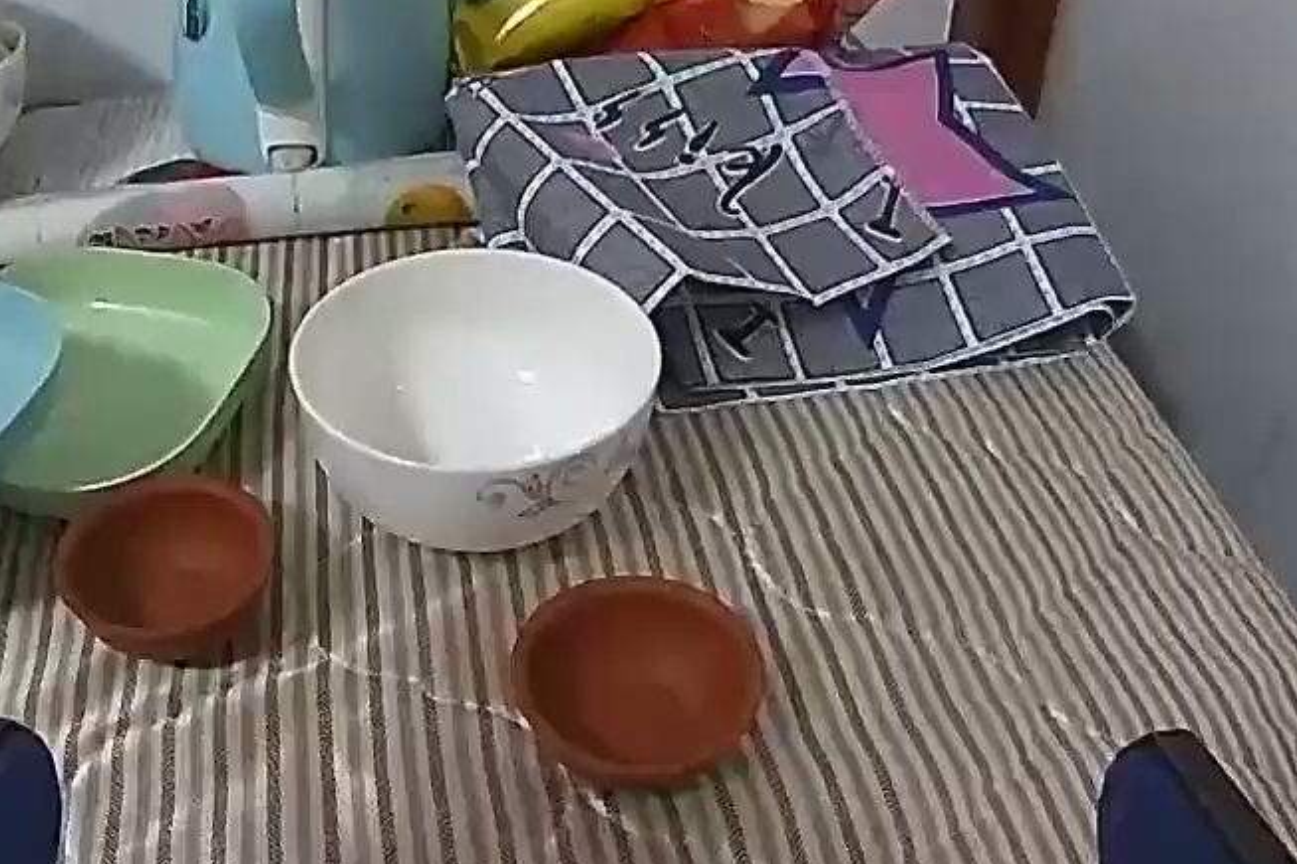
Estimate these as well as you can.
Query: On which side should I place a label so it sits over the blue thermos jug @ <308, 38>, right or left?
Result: left
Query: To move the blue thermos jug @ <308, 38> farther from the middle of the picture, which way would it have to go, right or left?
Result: left
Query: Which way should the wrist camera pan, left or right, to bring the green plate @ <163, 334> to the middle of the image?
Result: left
